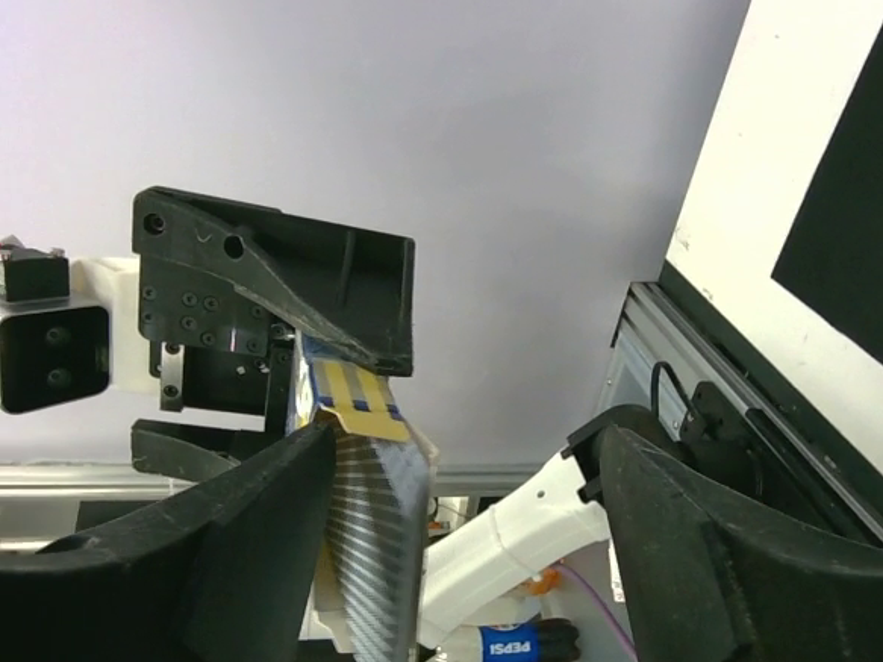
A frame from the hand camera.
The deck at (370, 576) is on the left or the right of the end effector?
To grasp the deck at (370, 576), the jaws have to slide left.
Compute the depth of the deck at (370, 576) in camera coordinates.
Seen from the camera, the deck at (370, 576) lies at a depth of 0.134 metres.
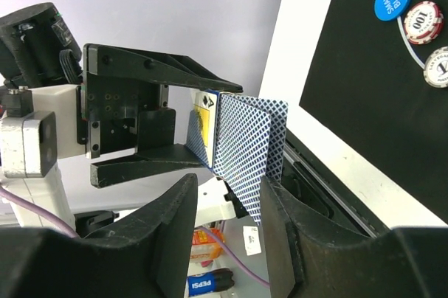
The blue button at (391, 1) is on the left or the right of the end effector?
To grasp the blue button at (391, 1), the jaws have to slide right.
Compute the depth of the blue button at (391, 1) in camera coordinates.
Seen from the camera, the blue button at (391, 1) lies at a depth of 0.363 metres.
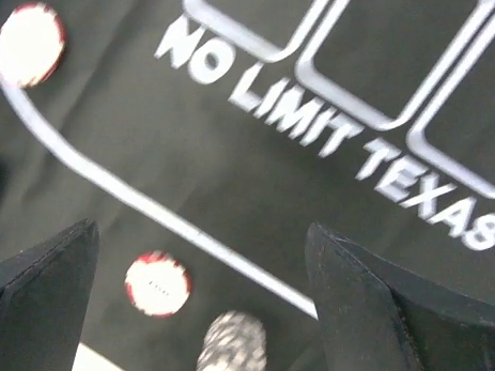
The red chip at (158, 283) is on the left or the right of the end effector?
To grasp the red chip at (158, 283), the jaws have to slide left.
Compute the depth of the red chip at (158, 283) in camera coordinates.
Seen from the camera, the red chip at (158, 283) lies at a depth of 0.296 metres.
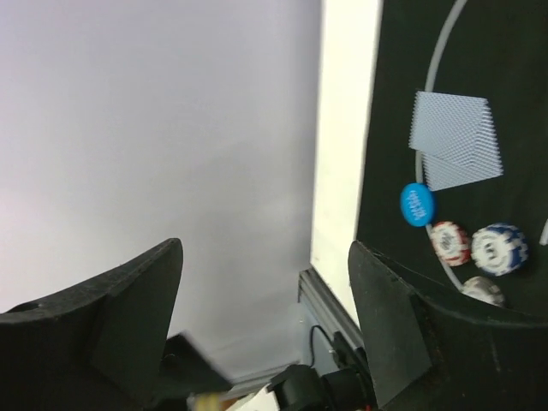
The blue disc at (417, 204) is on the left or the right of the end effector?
To grasp the blue disc at (417, 204), the jaws have to slide right.
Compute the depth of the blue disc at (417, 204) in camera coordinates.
Seen from the camera, the blue disc at (417, 204) lies at a depth of 0.380 metres.
